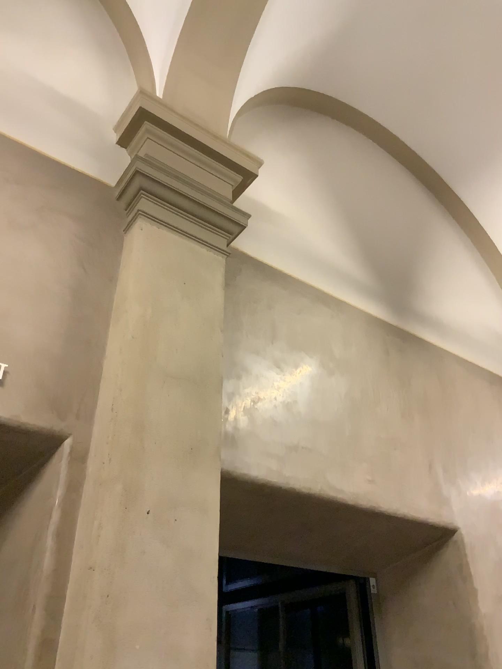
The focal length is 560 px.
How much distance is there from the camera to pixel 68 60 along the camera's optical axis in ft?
11.2

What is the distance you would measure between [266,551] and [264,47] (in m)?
3.43

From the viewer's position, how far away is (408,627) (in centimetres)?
345

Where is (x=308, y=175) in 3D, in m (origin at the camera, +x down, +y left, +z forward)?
(-1.26, -0.48, 4.59)

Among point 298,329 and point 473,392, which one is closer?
point 298,329

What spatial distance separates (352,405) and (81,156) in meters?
2.18

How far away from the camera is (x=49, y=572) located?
6.52ft

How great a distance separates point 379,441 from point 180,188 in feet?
6.41

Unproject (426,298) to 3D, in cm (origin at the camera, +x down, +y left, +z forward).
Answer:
(-25, -150, 474)

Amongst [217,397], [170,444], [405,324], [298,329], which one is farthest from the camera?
[405,324]

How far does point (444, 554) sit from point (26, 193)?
3228mm

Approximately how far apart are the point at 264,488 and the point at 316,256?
187cm

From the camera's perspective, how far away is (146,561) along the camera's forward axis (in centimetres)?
204

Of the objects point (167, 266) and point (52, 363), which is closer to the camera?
point (52, 363)

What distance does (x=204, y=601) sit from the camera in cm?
209

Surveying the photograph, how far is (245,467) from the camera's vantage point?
2766mm

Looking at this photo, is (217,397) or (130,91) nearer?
(217,397)

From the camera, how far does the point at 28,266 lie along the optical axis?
2.54 metres

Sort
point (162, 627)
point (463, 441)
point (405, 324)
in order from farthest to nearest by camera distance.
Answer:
point (405, 324)
point (463, 441)
point (162, 627)

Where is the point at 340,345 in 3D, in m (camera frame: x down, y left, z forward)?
(0.12, -0.60, 3.73)

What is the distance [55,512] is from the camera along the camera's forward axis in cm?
211

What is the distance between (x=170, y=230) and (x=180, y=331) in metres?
0.62

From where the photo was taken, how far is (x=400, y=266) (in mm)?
4781
